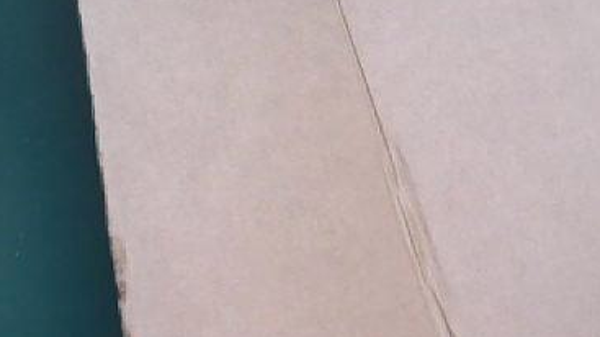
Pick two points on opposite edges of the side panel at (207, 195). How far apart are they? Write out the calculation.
True size ≈ 9.5 cm
Endpoints: (108, 212), (387, 167)
Apparent size = √((387 - 108)² + (212 - 167)²) = 283 px
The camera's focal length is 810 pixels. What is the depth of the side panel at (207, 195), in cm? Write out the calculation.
Distance from the camera = focal length × true size / apparent size = 810 × 9.5 / 283 = 27.2 cm
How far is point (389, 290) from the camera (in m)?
0.257
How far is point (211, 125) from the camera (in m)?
0.281
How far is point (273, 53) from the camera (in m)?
0.297
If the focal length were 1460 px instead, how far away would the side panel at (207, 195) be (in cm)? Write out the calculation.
Distance from the camera = focal length × true size / apparent size = 1460 × 9.5 / 283 = 49.0 cm
